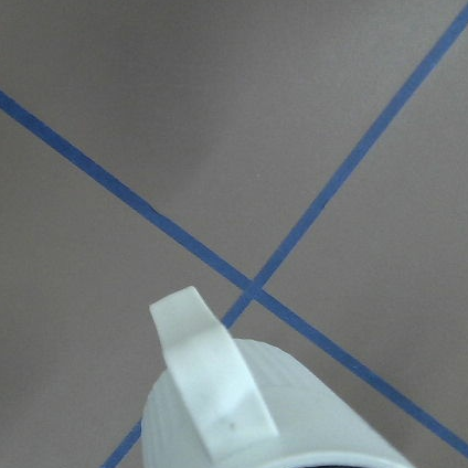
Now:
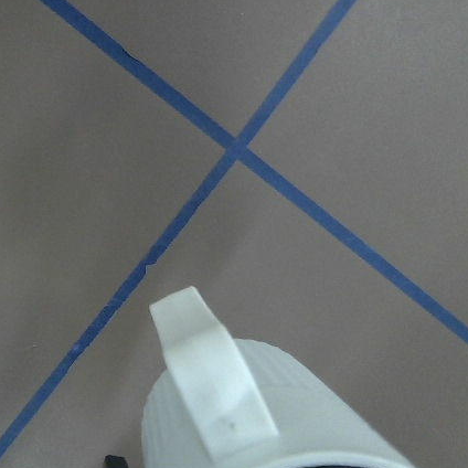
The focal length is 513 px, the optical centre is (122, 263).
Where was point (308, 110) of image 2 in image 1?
[318, 256]
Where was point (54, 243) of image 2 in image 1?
[85, 376]
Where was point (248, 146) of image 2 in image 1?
[264, 287]
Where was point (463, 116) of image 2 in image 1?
[457, 259]
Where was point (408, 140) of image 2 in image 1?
[409, 280]
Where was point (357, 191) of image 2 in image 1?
[363, 325]
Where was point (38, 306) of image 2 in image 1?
[68, 433]
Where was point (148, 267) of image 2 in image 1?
hidden
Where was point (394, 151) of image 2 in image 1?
[396, 290]
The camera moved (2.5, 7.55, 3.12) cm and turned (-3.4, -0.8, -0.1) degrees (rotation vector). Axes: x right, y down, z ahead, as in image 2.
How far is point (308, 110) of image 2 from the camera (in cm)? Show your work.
Same point in image 1: (318, 256)
Lens distortion: small
Corrected for the turn = (318, 256) rotated by (3.4, 0.8, 0.1) degrees = (327, 226)
Parallax in y = 226 − 110 = 116 px
Pixels from centre = 226 − 263 = -37 px
Depth = (focal length × move down − pixels from centre × move ahead) ÷ parallax = (513 × 7.55 − (-37) × 3.12) ÷ 116 = (3873.15 − (-115.44)) ÷ 116 = 3988.59 ÷ 116 = 34.4 cm
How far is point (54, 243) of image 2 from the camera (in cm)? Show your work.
Same point in image 1: (85, 376)
Lens distortion: small
Corrected for the turn = (85, 376) rotated by (3.4, 0.8, 0.1) degrees = (92, 344)
Parallax in y = 344 − 243 = 101 px
Pixels from centre = 344 − 263 = 81 px
Depth = (focal length × move down − pixels from centre × move ahead) ÷ parallax = (513 × 7.55 − 81 × 3.12) ÷ 101 = (3873.15 − 252.72) ÷ 101 = 3620.43 ÷ 101 = 35.8 cm
